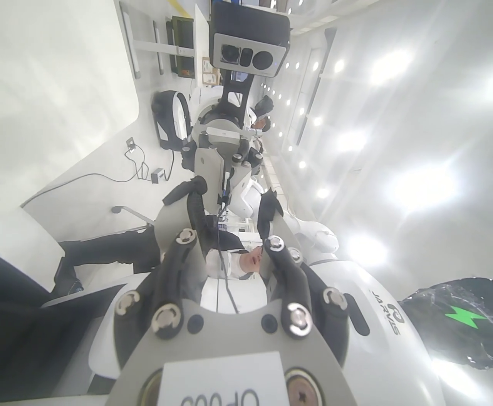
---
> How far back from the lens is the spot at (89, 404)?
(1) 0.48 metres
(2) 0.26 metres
(2) 0.26 metres
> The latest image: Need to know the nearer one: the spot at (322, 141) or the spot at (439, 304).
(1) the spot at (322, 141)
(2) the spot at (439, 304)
(2) the spot at (439, 304)
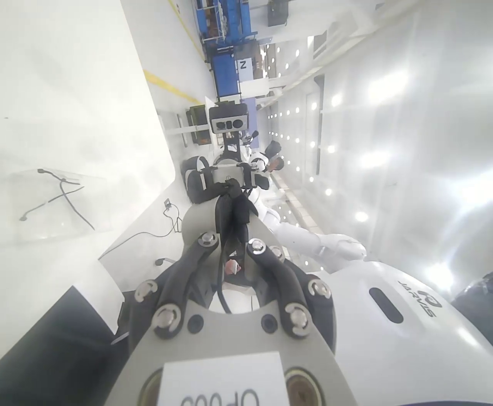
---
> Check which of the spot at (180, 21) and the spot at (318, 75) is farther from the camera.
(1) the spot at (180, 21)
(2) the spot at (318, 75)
(2) the spot at (318, 75)
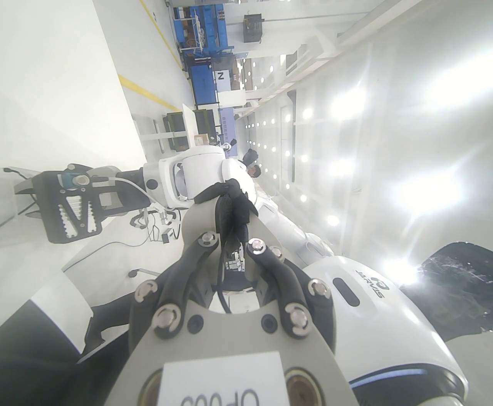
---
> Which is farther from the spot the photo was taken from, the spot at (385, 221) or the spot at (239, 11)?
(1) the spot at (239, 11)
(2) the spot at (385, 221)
(1) the spot at (239, 11)
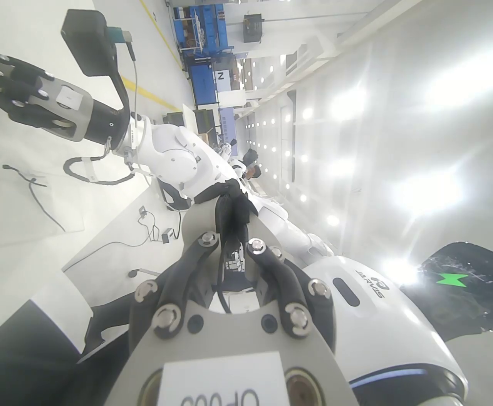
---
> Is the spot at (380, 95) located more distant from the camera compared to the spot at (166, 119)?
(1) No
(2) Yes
(2) Yes
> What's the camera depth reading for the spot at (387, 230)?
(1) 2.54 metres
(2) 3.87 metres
(2) 3.87 metres
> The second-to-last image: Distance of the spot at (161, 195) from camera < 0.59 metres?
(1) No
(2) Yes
(2) Yes
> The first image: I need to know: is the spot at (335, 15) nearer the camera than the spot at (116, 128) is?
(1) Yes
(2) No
(2) No
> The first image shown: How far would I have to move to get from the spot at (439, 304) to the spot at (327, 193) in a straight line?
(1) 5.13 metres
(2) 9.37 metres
(1) 5.13 metres
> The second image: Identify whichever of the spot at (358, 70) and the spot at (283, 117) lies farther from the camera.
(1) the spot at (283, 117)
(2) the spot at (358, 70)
(1) the spot at (283, 117)
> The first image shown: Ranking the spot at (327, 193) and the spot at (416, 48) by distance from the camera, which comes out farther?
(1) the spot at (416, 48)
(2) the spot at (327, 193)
(2) the spot at (327, 193)
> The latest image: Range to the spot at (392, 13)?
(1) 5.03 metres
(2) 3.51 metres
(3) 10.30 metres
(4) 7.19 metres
(2) 3.51 metres
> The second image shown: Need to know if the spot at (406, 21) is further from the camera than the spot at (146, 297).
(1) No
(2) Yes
(2) Yes
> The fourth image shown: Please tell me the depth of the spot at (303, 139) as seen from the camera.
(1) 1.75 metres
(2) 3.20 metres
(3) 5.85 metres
(3) 5.85 metres
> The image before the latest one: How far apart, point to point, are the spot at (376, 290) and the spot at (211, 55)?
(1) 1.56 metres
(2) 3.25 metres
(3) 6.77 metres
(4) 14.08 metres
(3) 6.77 metres
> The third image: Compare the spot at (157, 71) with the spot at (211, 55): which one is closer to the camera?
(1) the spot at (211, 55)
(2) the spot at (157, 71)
(2) the spot at (157, 71)
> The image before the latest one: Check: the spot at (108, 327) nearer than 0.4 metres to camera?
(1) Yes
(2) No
(2) No
